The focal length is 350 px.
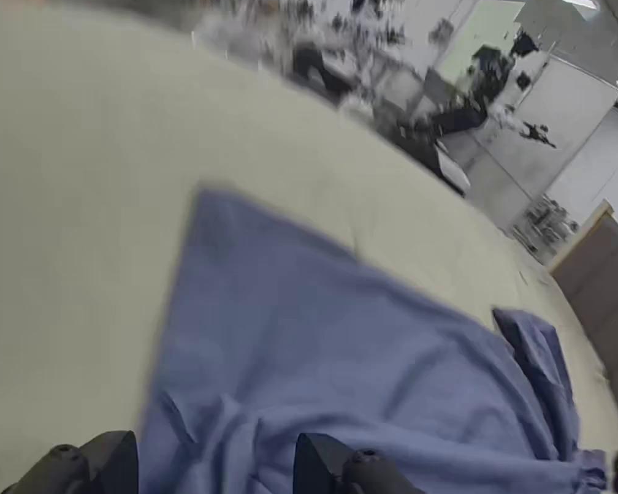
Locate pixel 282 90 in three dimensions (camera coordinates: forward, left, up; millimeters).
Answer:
(712, 42, 338)

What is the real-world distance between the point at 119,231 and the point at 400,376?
8.94 inches

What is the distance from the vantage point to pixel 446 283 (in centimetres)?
42.9

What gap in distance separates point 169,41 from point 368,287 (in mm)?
659

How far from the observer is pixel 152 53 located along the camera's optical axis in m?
0.509

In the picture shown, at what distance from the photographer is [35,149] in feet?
0.675

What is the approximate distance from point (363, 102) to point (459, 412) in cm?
334.8

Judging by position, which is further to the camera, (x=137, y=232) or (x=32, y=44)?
(x=32, y=44)

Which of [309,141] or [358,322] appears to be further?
[309,141]

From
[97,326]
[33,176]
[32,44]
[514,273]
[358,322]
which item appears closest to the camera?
[97,326]

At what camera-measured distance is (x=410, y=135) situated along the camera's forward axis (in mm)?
2495

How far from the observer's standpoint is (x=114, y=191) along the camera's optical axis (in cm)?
22.2

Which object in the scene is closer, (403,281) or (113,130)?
(113,130)

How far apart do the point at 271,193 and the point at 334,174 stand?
0.160 metres

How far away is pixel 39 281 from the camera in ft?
0.470

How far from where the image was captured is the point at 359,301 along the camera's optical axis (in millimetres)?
287

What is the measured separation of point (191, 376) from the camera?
15.8cm

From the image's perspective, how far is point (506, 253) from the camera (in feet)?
2.632

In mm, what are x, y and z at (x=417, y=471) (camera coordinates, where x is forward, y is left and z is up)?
(177, -73, -128)

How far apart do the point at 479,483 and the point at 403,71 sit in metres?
4.128

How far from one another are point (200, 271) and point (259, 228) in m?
0.079

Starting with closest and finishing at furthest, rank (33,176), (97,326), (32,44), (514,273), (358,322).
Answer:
(97,326)
(33,176)
(358,322)
(32,44)
(514,273)

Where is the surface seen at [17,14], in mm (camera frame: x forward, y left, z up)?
(426, 529, 505)
